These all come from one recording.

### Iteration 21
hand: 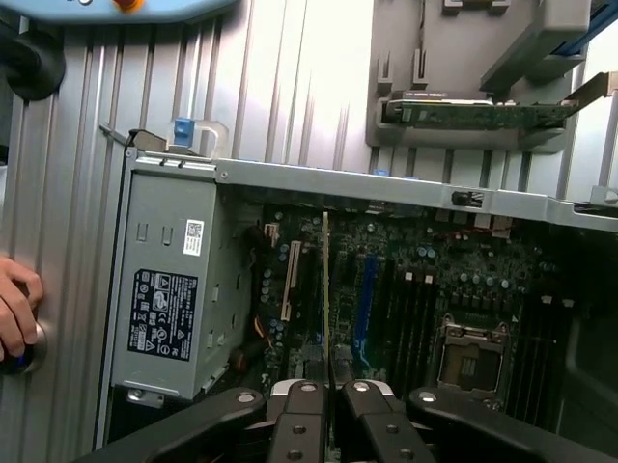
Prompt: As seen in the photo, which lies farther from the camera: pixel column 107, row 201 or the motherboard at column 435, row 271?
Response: pixel column 107, row 201

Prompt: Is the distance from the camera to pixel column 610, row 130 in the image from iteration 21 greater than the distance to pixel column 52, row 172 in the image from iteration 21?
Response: no


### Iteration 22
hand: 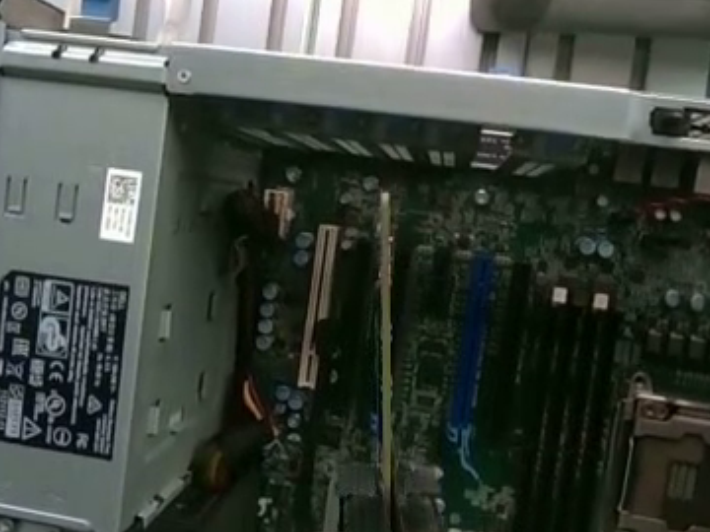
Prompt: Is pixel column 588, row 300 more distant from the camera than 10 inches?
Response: yes

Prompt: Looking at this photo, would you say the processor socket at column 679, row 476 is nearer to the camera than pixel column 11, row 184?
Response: no

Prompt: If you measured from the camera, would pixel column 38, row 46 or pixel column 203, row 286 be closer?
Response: pixel column 38, row 46


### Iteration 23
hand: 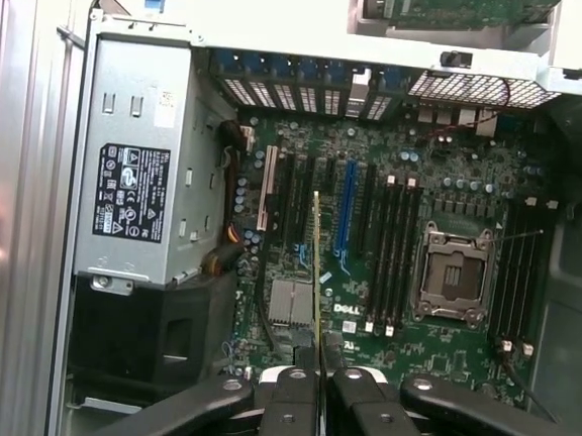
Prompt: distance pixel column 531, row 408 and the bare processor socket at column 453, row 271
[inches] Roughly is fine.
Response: 6 inches

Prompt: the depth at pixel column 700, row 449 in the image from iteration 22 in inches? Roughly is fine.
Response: 16 inches


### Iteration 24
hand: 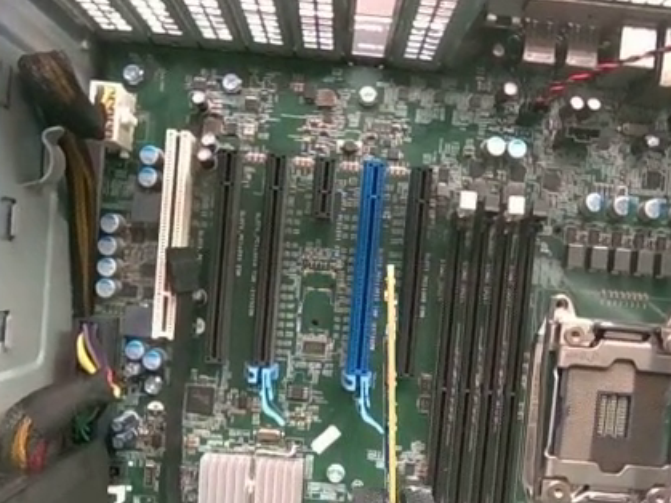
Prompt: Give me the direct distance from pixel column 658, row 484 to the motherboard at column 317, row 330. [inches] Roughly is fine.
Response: 7 inches

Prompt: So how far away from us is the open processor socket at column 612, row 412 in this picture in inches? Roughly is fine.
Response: 11 inches

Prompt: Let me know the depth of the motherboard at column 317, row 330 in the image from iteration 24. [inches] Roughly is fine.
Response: 11 inches

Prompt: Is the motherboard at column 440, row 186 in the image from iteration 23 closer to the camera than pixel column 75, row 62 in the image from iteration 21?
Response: yes

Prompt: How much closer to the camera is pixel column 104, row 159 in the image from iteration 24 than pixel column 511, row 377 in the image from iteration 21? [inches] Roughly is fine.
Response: 4 inches

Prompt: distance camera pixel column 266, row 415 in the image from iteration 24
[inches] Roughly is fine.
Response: 11 inches

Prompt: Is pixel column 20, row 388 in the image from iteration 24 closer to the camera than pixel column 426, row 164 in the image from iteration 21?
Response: yes

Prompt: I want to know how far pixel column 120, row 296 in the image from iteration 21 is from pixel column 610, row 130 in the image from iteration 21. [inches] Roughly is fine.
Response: 19 inches

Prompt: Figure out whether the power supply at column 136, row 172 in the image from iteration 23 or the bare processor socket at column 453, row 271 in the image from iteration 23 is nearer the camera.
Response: the power supply

